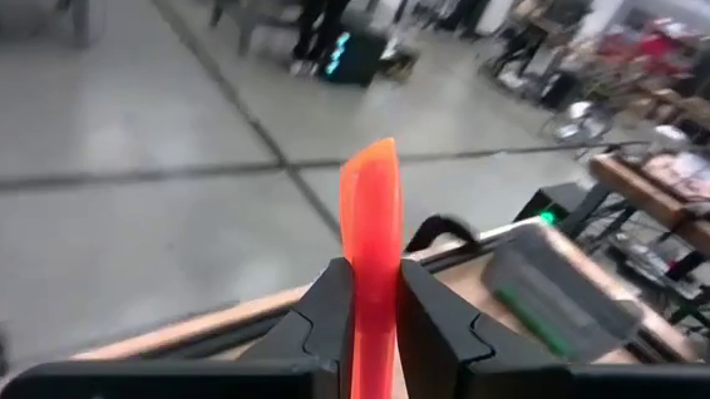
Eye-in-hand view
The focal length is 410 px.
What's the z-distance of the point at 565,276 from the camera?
The camera sees the point at 565,276 at a depth of 0.67m.
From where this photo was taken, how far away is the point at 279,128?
The distance between the lens and the point at 279,128 is 2.65m.
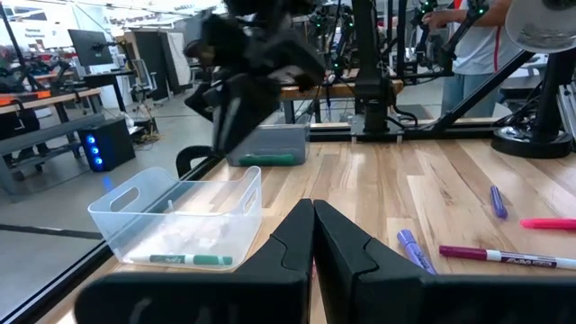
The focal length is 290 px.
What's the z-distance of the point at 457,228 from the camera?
The camera sees the point at 457,228 at a depth of 0.38m.
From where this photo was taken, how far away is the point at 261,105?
The distance between the lens and the point at 261,105 is 0.31m.
